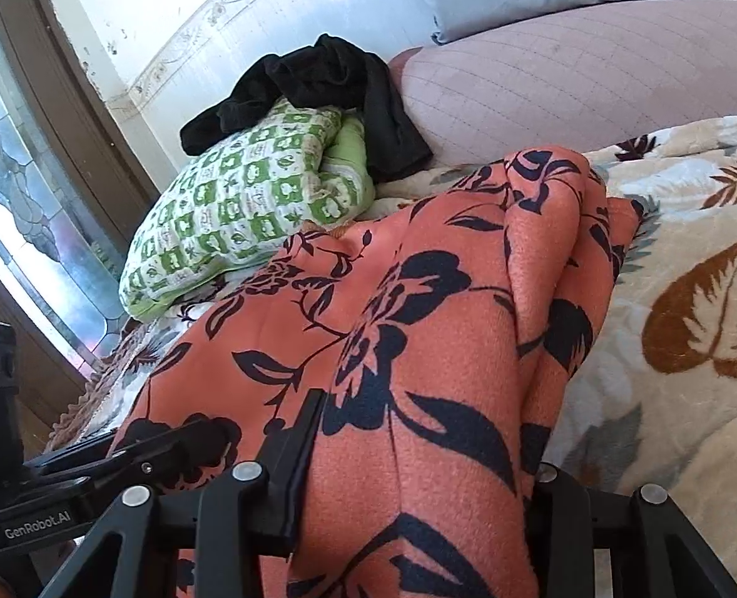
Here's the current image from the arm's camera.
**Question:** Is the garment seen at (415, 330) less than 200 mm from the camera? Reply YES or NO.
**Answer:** YES

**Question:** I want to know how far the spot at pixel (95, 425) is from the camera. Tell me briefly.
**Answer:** 482 mm.

